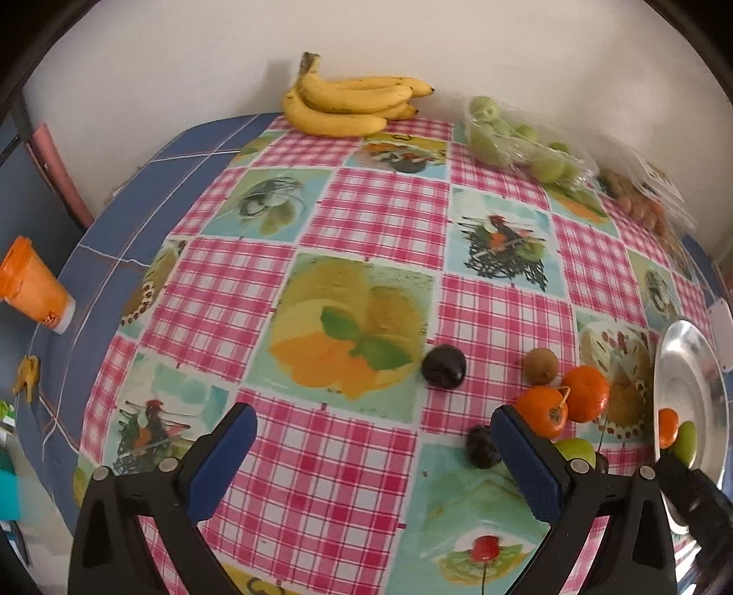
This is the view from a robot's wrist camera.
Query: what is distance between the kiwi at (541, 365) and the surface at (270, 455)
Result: 18.5 cm.
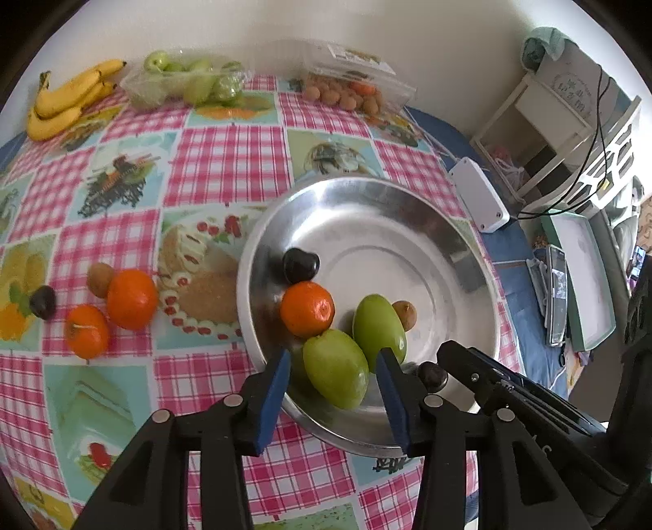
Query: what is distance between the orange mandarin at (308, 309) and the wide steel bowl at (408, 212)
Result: 15.5 cm.
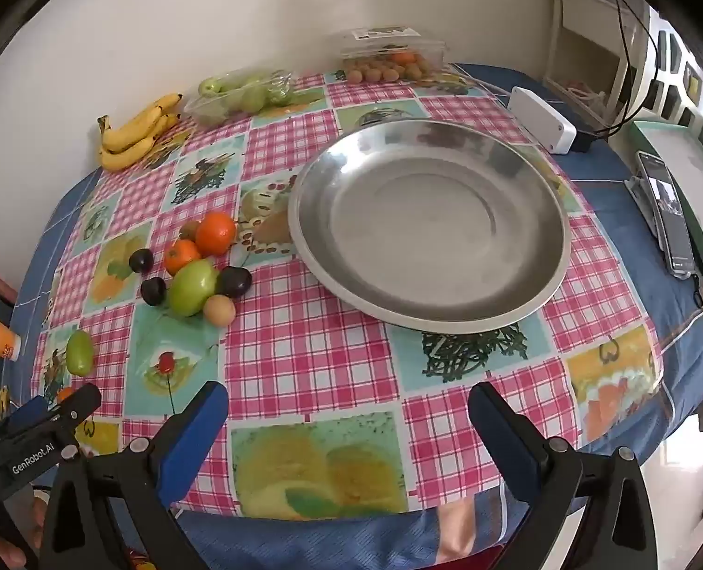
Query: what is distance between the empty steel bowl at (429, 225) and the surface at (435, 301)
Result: 7.2 cm.
